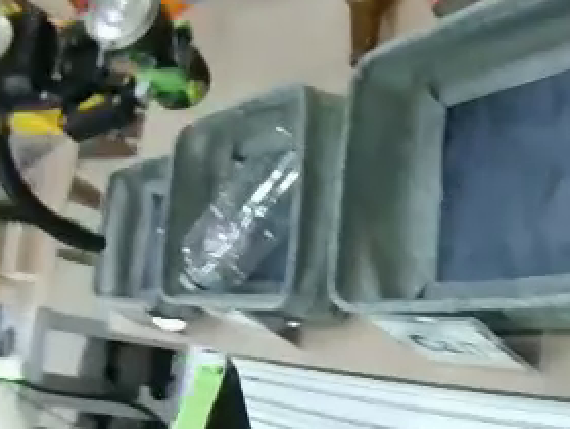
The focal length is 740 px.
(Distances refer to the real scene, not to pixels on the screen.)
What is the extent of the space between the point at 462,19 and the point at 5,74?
364mm

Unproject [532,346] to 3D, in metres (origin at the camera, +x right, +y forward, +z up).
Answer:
(0.181, 0.524, -0.100)

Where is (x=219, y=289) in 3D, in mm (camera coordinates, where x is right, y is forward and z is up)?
(-76, 842, -84)

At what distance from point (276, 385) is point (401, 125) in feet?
1.76

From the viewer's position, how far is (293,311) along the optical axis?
71.3 cm

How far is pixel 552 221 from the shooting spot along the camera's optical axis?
0.53 meters

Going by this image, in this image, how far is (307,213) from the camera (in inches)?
27.37

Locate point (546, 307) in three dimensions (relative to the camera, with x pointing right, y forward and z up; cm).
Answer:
(15.6, 42.6, -5.8)

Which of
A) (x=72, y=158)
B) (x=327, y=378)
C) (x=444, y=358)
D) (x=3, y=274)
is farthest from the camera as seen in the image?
(x=3, y=274)

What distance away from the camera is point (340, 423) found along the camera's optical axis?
939 millimetres

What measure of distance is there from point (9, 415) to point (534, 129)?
2.794 feet

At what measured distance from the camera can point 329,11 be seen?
0.90 m

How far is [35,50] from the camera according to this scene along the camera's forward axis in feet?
1.89

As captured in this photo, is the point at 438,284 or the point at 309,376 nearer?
the point at 438,284

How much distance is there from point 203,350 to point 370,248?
432mm

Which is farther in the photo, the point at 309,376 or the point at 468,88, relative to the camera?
the point at 309,376

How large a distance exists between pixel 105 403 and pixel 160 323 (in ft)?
5.54

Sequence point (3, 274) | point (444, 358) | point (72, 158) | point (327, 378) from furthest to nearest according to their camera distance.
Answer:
point (3, 274), point (72, 158), point (327, 378), point (444, 358)

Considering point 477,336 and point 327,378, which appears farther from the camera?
point 327,378

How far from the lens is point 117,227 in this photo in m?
1.22

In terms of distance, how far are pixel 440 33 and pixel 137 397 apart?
8.212ft

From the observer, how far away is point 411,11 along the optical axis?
75.2 cm

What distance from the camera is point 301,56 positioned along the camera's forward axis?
93.3 centimetres
